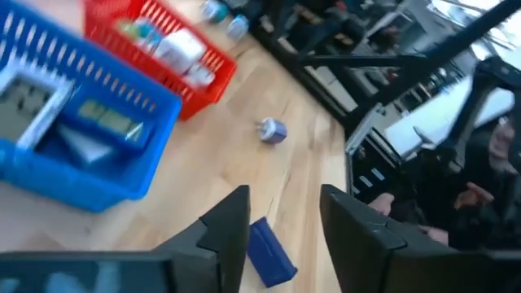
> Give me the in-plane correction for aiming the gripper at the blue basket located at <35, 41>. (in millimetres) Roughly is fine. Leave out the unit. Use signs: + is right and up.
[-184, 65]
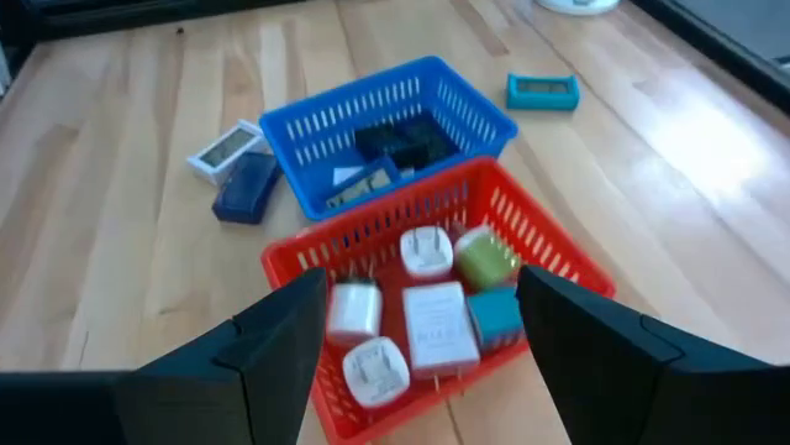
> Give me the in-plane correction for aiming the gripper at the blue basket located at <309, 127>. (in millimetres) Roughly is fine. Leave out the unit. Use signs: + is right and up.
[-78, 14]
